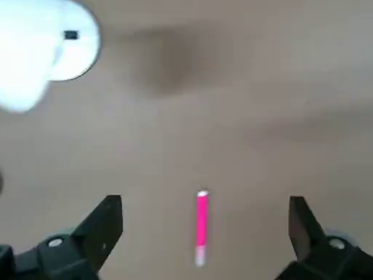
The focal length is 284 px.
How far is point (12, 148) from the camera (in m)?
0.499
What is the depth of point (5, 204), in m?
0.504
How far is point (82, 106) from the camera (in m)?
0.496
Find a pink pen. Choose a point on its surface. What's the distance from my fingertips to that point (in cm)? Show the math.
Where the fingertips would meet: pixel (207, 200), depth ≈ 15.6 cm
Pink pen: pixel (202, 225), depth ≈ 49.9 cm
Ahead = object depth - fingertip depth = 49.9 - 15.6 = 34.3 cm
Right of the fingertips ≈ -2.8 cm
Down from the fingertips ≈ 15.6 cm
Straight-line distance = √(ahead² + right² + down²) = √(34.3² + (-2.8)² + 15.6²) = 37.8 cm
